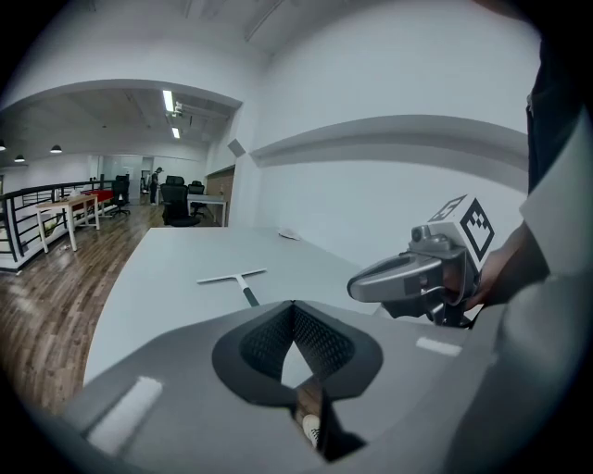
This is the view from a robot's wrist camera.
Input: Give the range difference of the spot at (359, 239) relative to the spot at (402, 212). Reply in plain English.
Output: The spot at (359, 239) is 0.177 meters farther back.
Input: Given the spot at (402, 242) and the spot at (368, 246), return the one closer to the camera. Reply in plain English.
Output: The spot at (402, 242) is closer to the camera.
Input: At what distance from the camera does the spot at (177, 319) appear? Reply in plain English.
Output: 0.231 meters.
Input: the spot at (195, 253) vs the spot at (309, 293), which is further away
Reply in plain English.
Output: The spot at (195, 253) is more distant.
Input: Please compute the straight-line distance between the spot at (359, 239) and the spot at (368, 246). Reply in plain English.
Output: Close to 0.061 meters.
